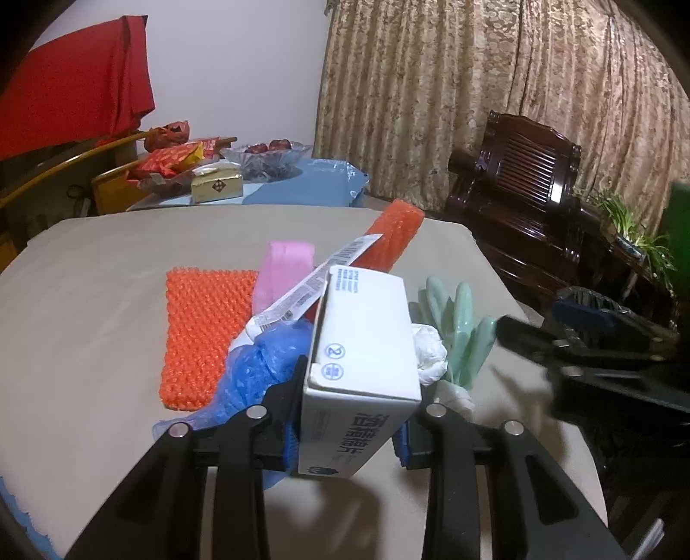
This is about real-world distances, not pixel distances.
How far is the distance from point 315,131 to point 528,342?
2677mm

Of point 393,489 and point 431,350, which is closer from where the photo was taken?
point 393,489

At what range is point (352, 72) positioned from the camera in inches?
67.72

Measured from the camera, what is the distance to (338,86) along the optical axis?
6.117ft

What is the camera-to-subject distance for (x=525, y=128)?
118.4cm

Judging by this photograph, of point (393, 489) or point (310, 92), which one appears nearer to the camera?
point (393, 489)

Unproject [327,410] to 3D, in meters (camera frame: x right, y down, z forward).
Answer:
(-0.005, 0.033, 0.068)

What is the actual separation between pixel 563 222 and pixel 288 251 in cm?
148.6

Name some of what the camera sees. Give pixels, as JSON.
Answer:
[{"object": "grey table", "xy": [108, 259]}]

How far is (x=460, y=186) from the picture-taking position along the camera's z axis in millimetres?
1184

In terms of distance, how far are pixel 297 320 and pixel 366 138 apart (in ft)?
7.54

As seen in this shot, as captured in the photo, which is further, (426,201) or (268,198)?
(426,201)

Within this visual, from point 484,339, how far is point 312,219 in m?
0.36

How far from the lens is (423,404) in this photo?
81 millimetres

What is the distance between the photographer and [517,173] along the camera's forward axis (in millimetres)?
1326

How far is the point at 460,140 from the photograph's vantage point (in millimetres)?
1627

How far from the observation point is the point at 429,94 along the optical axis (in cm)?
155.8

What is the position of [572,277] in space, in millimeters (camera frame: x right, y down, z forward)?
(1110, -80, 933)
